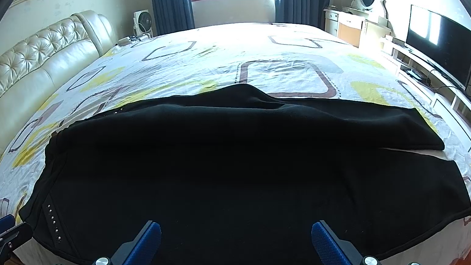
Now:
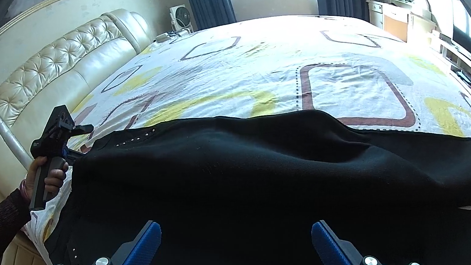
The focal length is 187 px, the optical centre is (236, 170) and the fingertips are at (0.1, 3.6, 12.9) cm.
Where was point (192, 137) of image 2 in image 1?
[153, 105]
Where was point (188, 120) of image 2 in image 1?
[150, 100]
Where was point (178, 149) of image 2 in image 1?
[145, 111]
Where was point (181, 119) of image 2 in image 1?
[143, 100]
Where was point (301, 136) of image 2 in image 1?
[231, 100]
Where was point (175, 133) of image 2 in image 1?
[139, 107]
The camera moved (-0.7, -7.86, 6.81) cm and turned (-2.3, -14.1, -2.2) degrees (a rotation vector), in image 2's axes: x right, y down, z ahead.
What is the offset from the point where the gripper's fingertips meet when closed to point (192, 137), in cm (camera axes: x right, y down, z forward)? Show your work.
Match in image 1: (153, 105)
Lens distortion: too large to triangulate
Estimated depth ≈ 21.1 cm
Right of the camera ≈ -5.2 cm
Down from the camera ≈ -3.8 cm
From the fingertips = (right, down, depth) - fingertips = (-5.2, -3.8, 21.1) - (0.1, 3.6, 12.9) = (-5.3, -7.4, 8.2) cm
Would closing now pinch that exact spot? no
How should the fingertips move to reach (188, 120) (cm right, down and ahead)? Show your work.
Match in image 1: (150, 100)
Lens distortion: too large to triangulate
Estimated depth ≈ 27.7 cm
Right of the camera ≈ -7.4 cm
Down from the camera ≈ -7.7 cm
From the fingertips = (right, down, depth) - fingertips = (-7.4, -7.7, 27.7) - (0.1, 3.6, 12.9) = (-7.5, -11.3, 14.8) cm
Would closing now pinch that exact spot? no
